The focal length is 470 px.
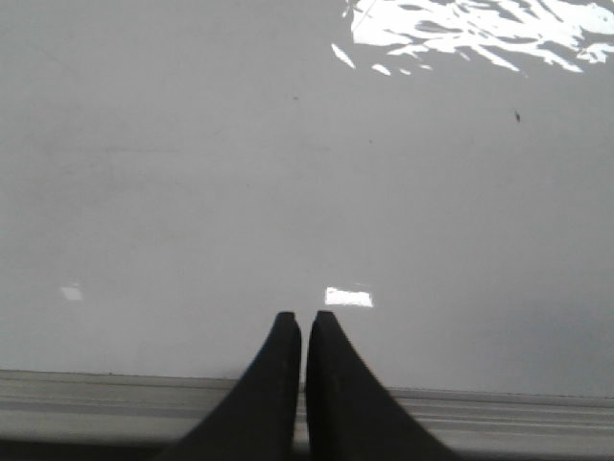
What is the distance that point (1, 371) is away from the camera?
139mm

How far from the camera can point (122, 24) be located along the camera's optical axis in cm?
15.6

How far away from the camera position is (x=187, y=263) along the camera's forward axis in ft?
0.49

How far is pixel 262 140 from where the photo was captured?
6.10 inches

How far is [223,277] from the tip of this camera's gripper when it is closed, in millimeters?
43

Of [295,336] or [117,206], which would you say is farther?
[117,206]

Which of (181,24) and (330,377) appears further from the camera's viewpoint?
(181,24)

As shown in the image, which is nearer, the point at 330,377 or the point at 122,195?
the point at 330,377

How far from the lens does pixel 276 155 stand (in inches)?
6.09

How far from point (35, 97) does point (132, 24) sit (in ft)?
0.13

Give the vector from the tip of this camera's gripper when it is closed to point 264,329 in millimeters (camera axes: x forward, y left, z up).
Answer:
(30, 13, -4)

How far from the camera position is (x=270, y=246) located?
0.15 meters

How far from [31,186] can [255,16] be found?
9.0 centimetres

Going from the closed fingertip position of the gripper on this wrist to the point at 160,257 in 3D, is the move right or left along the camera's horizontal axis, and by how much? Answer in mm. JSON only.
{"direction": "left", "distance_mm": 46}

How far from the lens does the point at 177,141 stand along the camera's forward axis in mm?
153

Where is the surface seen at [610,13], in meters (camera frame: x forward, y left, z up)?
(0.168, -0.107, 0.070)

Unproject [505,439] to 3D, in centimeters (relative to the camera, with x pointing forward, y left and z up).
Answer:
(14.1, -5.8, -6.7)

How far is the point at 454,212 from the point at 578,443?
0.08m

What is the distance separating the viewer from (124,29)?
156 millimetres

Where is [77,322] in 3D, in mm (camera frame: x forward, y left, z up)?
(142, 69, -33)

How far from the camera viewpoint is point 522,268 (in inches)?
5.99

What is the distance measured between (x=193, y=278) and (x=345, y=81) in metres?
0.08

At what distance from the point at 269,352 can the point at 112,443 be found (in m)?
0.08

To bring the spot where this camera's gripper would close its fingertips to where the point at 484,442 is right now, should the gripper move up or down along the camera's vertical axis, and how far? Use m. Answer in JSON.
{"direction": "down", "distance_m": 0.035}

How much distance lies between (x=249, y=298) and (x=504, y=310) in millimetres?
80
